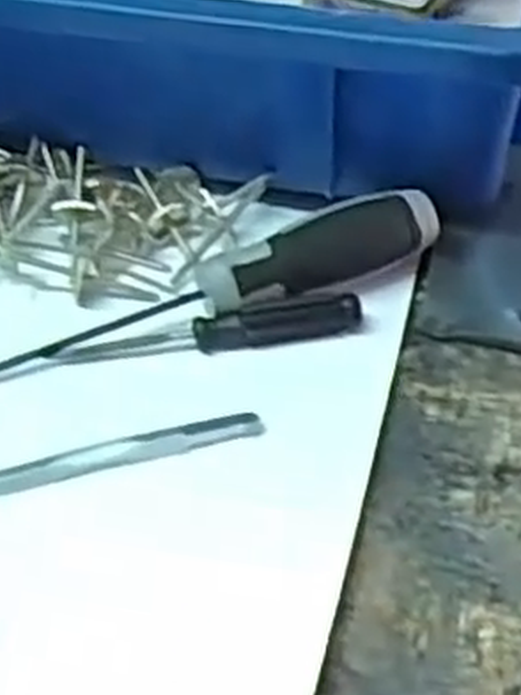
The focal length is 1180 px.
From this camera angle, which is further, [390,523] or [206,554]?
[206,554]

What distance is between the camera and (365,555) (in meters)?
0.301

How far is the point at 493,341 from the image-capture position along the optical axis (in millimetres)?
352

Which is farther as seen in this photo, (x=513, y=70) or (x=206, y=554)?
(x=206, y=554)

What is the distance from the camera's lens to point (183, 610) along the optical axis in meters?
0.411

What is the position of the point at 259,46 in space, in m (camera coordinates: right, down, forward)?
(0.000, -0.090, 0.346)

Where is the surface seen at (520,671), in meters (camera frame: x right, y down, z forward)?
(0.060, 0.074, 0.276)

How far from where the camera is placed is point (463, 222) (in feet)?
1.275

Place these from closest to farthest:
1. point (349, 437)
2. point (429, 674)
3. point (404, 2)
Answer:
point (429, 674), point (349, 437), point (404, 2)

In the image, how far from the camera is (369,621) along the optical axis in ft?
0.941

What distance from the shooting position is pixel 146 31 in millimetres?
353

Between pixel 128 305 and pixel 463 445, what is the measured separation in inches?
4.50

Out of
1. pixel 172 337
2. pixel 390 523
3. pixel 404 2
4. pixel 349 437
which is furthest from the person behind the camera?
pixel 404 2

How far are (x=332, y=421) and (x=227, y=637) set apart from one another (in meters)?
0.082

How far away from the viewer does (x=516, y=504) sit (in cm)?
31.1

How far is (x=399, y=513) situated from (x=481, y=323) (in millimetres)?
75

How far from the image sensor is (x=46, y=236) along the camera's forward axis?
391mm

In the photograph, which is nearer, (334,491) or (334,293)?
(334,293)

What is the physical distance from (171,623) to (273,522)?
4.9 centimetres

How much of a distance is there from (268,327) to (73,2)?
0.117 metres

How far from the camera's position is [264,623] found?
0.408 m

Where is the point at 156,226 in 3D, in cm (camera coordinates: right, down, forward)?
(-3.4, -4.0, 38.8)

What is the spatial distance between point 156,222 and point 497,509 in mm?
149
